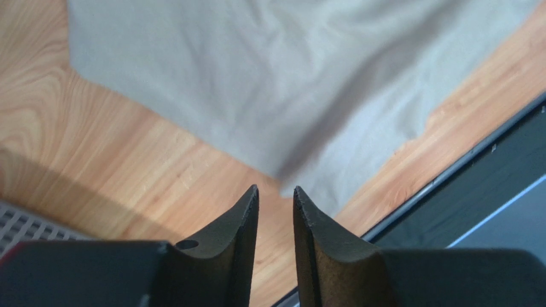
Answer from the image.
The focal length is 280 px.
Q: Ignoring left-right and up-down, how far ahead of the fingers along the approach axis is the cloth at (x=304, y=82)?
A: 13.8 centimeters
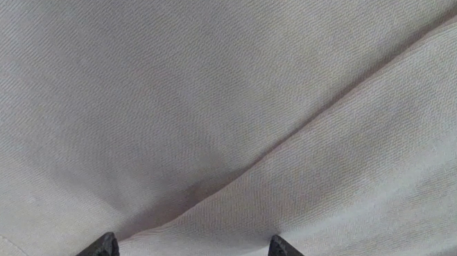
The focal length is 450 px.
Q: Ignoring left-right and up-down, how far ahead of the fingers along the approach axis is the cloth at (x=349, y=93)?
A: 1.7 centimeters
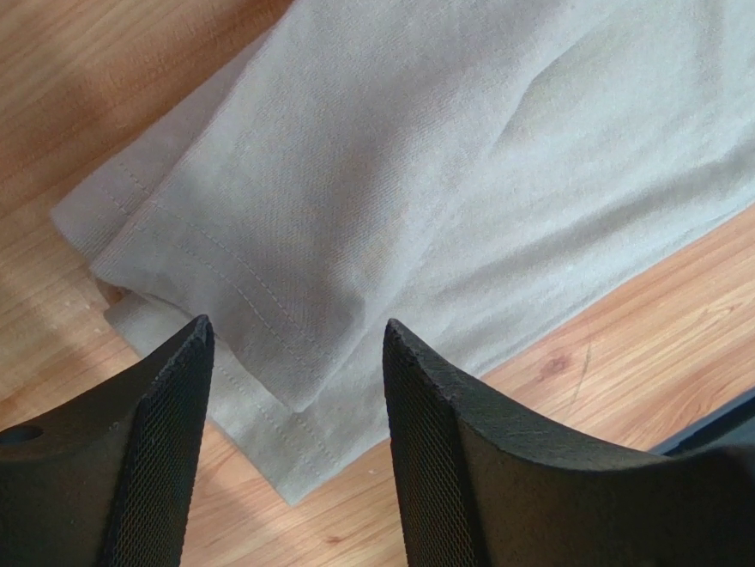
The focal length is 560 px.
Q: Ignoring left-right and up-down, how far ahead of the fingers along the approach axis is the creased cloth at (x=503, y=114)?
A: 5.0 centimeters
